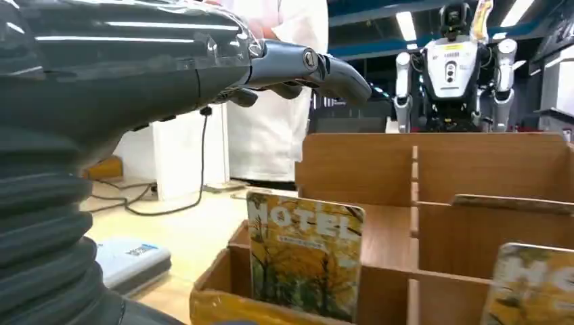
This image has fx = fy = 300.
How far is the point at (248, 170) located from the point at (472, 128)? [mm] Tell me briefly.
The point at (472, 128) lies at a distance from the point at (248, 170) of about 1823 millimeters.
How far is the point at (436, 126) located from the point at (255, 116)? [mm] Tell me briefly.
The point at (255, 116) lies at a distance from the point at (436, 126) of about 1717 millimeters.
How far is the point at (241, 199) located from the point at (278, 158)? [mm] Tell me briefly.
The point at (278, 158) lies at a distance from the point at (241, 199) of about 192 millimeters.
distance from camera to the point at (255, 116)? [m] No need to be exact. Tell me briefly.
In this image, the depth of the point at (255, 116) is roughly 0.74 meters.
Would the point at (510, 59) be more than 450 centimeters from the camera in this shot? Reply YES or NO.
NO
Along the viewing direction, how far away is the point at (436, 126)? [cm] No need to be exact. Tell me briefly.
In this image, the depth of the point at (436, 126) is roughly 203 centimeters.
